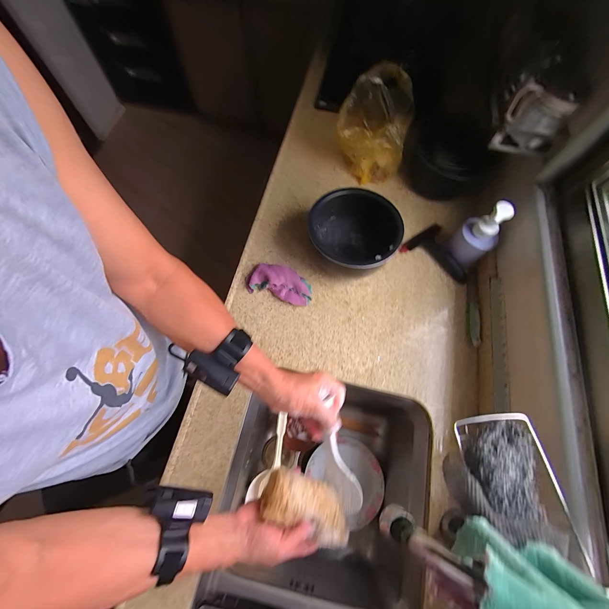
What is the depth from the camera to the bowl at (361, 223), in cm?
64.4
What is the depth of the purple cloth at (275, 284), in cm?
65.4
